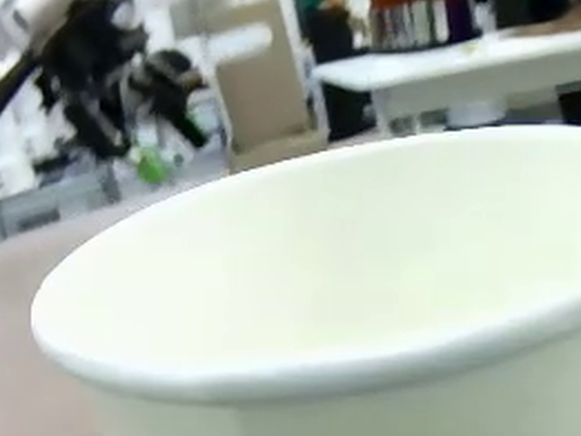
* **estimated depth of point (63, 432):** 499 millimetres.
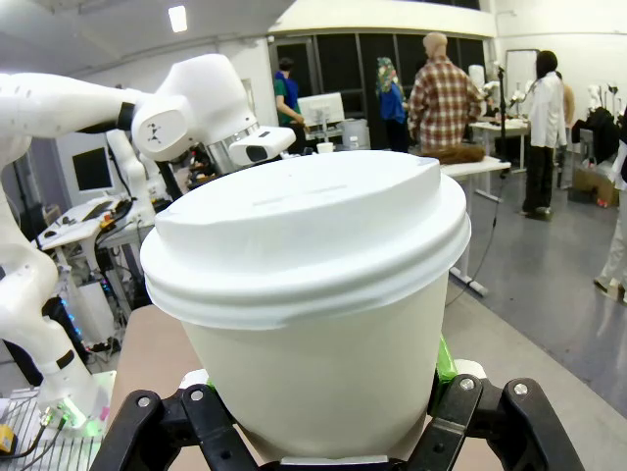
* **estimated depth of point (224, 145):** 474 millimetres.
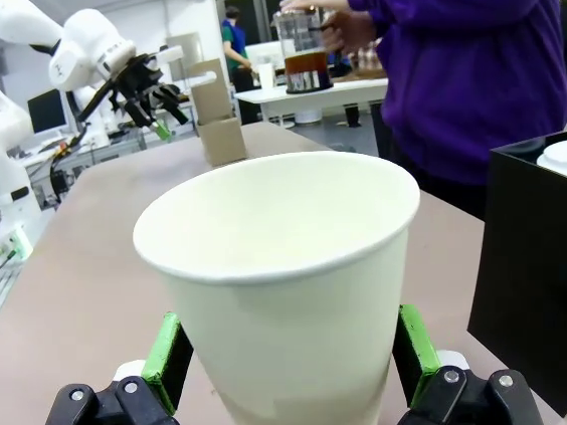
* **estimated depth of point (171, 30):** 5692 millimetres.
